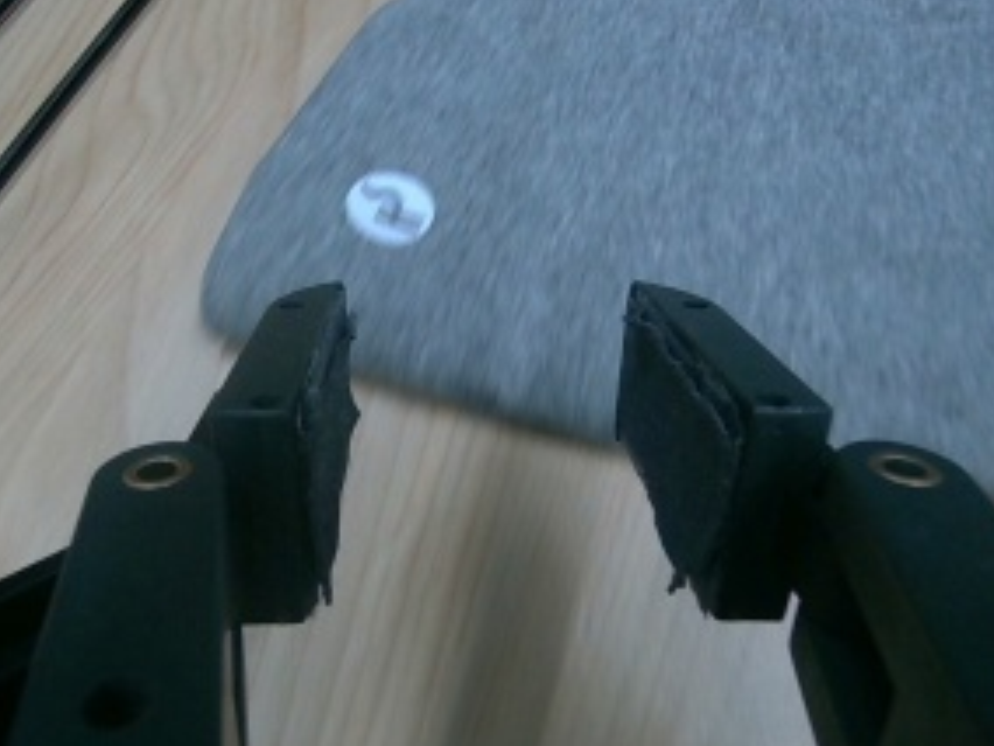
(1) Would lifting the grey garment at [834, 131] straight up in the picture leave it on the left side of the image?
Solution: no
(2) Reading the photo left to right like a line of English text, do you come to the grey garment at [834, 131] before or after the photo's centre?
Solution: after
